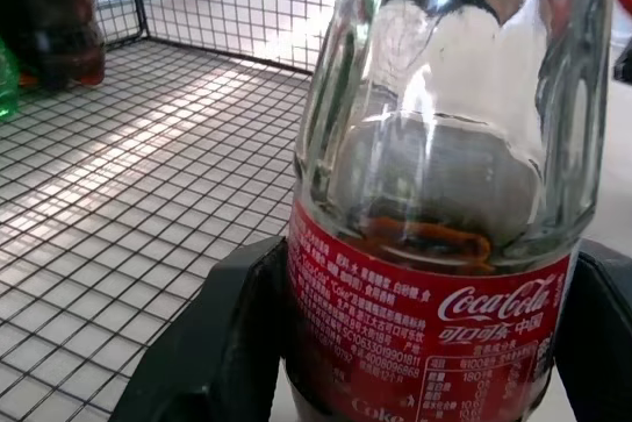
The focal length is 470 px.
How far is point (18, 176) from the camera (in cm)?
24.6
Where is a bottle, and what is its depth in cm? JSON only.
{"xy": [388, 260], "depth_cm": 6.1}
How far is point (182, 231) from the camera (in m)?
0.226
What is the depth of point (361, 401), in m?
0.068
